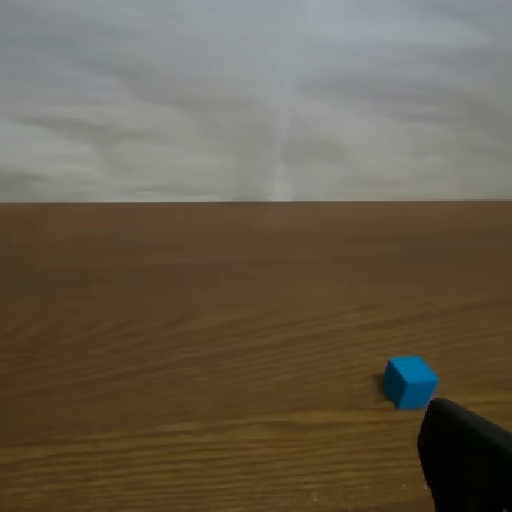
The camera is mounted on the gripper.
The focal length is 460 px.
Query: Which way should I jog the tool to line it up with the pale blue cube, left or right? Reply in plain English.
Result: I'd say right.
Query: Quick one: depth of the pale blue cube? No need to be exact. Reply in plain English.
Result: It's roughly 13 inches from the lens.
